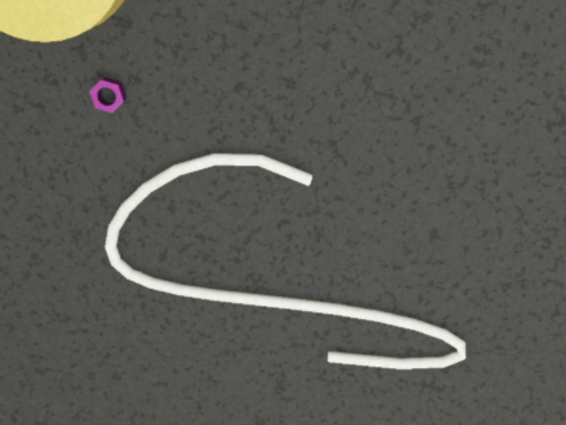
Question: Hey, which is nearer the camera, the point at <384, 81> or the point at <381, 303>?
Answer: the point at <384, 81>

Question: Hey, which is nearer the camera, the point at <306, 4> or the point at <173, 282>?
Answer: the point at <306, 4>

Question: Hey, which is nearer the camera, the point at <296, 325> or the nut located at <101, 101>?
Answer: the nut located at <101, 101>

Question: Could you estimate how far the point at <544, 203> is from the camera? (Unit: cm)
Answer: 29.8 cm

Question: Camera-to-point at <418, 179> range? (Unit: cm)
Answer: 29.5 cm

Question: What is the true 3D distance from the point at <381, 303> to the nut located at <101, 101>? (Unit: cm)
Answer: 16.5 cm

